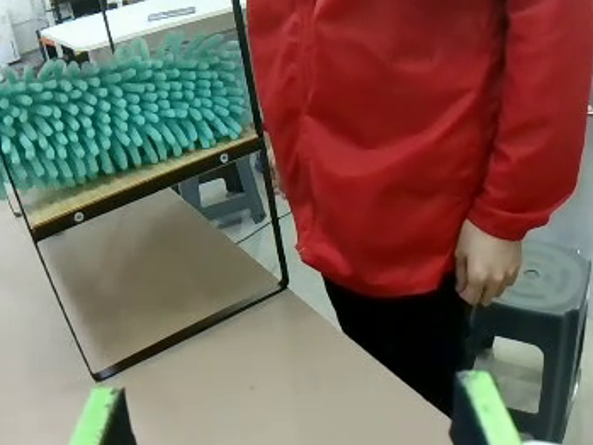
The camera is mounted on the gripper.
Prompt: please estimate depth for the surface at [408, 75]
Response: Roughly 53.6 cm

Prompt: Estimate how far from the lens the surface at [252, 315] is.
Response: Roughly 56.4 cm

Prompt: between the surface at [330, 372] and the surface at [581, 318] which is further from camera
Response: The surface at [581, 318]

